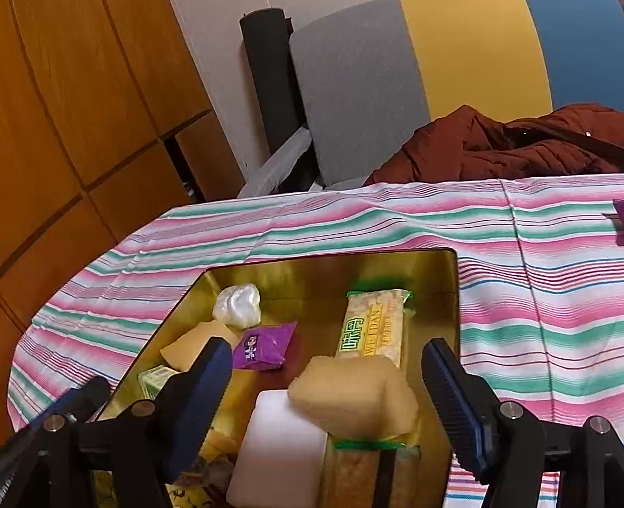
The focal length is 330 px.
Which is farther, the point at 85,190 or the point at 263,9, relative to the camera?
the point at 263,9

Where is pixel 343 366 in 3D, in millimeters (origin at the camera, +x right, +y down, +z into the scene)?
(17, 64, 180)

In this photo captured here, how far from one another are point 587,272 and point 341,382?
0.24m

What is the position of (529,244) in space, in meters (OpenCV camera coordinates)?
(0.215, -0.009, 0.278)

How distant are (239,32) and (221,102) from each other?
12.83 inches

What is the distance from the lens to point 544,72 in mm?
638

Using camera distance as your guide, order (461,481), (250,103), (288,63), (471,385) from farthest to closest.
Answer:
(250,103) > (288,63) > (461,481) > (471,385)

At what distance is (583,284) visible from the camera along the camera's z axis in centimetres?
21.6

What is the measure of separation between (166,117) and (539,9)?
1.27m

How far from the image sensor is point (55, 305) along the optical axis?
574 mm

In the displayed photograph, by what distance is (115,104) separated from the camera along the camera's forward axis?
838 mm

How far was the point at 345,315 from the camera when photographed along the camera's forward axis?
0.28m

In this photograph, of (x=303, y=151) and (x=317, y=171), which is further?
(x=317, y=171)

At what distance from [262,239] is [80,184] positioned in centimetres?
65.2

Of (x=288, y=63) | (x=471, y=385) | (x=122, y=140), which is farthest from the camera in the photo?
(x=288, y=63)

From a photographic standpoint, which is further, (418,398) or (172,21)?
(172,21)

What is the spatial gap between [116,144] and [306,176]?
2.039ft

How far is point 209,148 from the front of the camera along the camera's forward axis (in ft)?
4.14

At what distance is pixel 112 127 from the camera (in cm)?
83.3

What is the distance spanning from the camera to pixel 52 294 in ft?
2.11

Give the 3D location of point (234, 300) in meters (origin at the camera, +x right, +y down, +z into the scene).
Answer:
(-0.078, 0.046, 0.324)

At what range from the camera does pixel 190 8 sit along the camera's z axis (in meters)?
1.03

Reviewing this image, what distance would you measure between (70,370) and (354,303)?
434mm
